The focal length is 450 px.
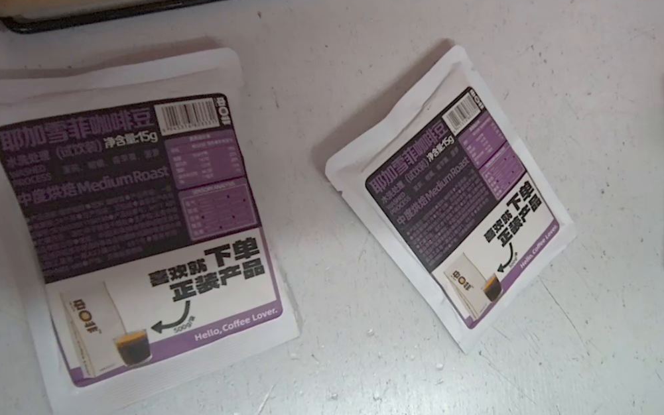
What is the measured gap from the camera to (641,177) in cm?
26.4

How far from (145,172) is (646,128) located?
11.50 inches

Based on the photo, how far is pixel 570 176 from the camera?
25.2cm

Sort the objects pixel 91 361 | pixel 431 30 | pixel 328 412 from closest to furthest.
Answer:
pixel 91 361 < pixel 328 412 < pixel 431 30

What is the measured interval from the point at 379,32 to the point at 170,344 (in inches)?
6.50

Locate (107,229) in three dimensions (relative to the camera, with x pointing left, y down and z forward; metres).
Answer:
(0.082, 0.008, 0.186)

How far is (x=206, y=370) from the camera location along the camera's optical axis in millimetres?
199

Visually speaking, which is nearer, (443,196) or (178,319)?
(178,319)

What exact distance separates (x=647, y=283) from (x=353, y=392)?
0.205 meters

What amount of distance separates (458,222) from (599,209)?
10.9 centimetres

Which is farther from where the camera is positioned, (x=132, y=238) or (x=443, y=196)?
(x=443, y=196)

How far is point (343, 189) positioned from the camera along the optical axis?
8.44 inches

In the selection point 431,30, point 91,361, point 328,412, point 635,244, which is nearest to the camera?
point 91,361

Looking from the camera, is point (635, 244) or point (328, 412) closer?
point (328, 412)

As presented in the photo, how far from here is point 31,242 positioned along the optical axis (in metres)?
0.183

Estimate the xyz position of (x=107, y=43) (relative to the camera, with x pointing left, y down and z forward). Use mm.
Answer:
(88, -62, 202)

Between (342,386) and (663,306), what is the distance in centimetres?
22.3

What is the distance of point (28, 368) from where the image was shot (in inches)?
7.55

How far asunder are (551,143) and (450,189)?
0.080 meters

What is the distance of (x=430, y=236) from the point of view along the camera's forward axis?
0.720 feet

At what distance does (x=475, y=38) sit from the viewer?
24.0cm

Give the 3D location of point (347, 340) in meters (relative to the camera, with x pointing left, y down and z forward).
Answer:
(-0.009, 0.061, 0.218)

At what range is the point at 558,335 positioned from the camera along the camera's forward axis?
0.245 metres
